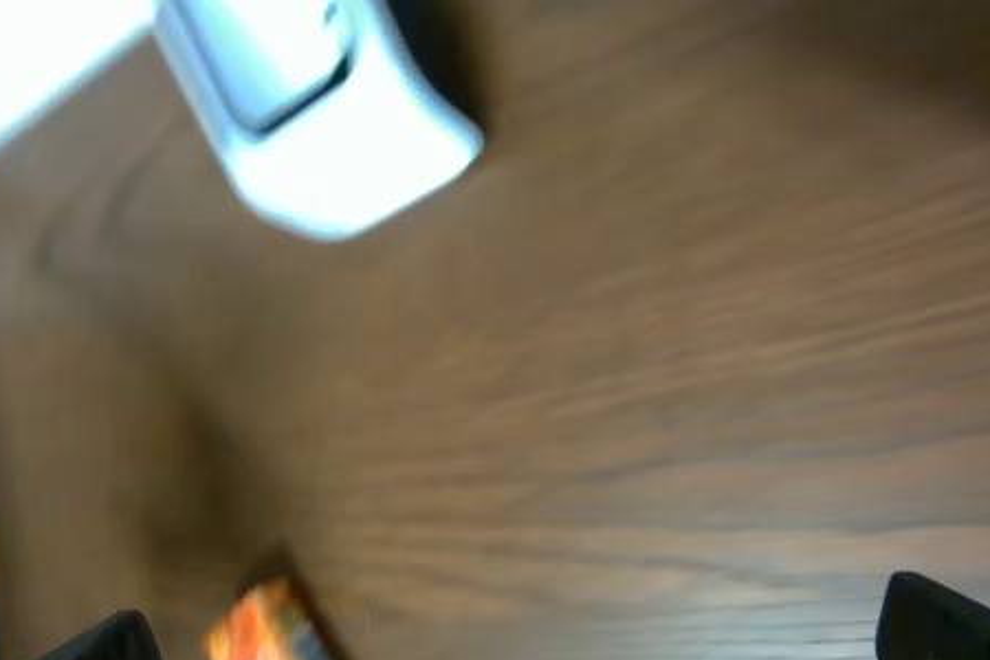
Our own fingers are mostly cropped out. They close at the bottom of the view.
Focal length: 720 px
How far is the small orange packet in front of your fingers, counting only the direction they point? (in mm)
Close to 184 mm.
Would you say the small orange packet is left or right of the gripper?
I'd say left.
